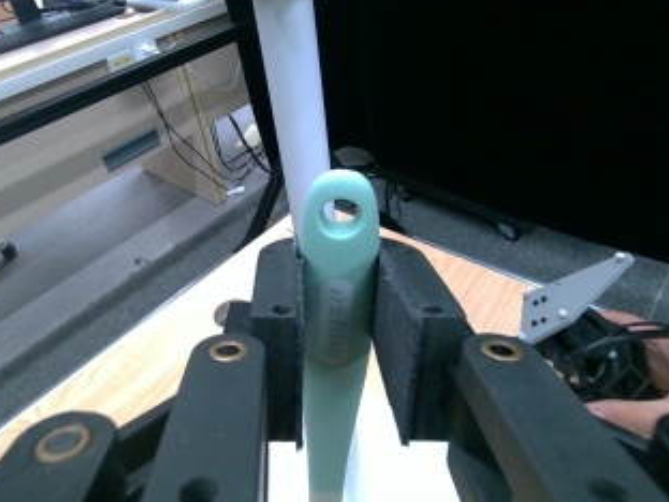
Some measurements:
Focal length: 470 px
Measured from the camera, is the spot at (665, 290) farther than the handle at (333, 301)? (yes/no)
Yes

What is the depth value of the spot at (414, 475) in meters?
Approximately 0.42 m.

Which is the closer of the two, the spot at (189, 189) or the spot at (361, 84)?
The spot at (361, 84) sits closer.

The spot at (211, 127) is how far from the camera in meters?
Roughly 1.71 m from the viewpoint.

